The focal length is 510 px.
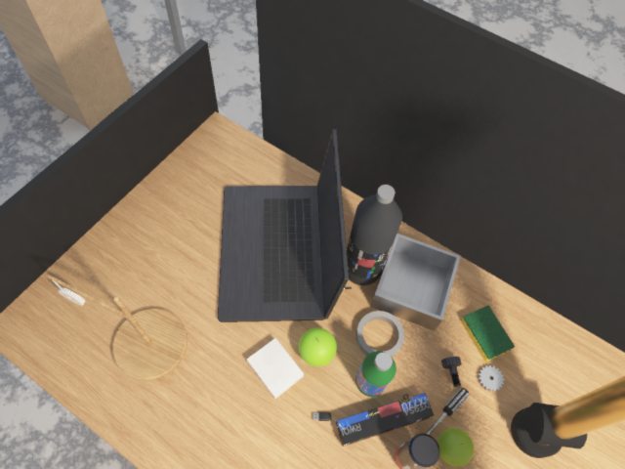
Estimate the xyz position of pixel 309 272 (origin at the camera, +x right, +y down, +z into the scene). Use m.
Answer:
(-0.008, 0.084, 1.139)

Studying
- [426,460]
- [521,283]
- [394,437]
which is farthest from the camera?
[521,283]

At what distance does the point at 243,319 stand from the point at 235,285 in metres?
0.080

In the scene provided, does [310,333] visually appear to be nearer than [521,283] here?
Yes

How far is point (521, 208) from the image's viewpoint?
1.276m

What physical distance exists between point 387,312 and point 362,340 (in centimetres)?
9.4

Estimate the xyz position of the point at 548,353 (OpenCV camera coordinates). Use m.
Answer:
(0.502, 0.253, 1.090)

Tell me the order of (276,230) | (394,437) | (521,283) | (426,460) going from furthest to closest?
1. (521,283)
2. (276,230)
3. (394,437)
4. (426,460)

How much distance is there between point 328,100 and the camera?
1.406m

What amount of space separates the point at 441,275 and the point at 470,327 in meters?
0.138

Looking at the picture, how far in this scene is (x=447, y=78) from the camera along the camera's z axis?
1.118m

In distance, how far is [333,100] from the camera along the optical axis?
1.394 metres

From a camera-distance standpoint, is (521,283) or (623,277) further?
(521,283)

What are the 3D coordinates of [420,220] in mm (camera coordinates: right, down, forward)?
(330, -43, 1568)

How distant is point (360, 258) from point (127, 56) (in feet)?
6.428

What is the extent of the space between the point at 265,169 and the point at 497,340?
2.198 feet

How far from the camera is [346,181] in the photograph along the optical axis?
5.413ft

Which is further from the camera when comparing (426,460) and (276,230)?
(276,230)

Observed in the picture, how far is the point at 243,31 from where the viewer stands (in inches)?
101.88

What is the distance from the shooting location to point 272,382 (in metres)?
1.008

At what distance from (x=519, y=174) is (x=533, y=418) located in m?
0.552

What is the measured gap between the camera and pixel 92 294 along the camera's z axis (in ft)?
3.617

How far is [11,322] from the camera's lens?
106.4 centimetres
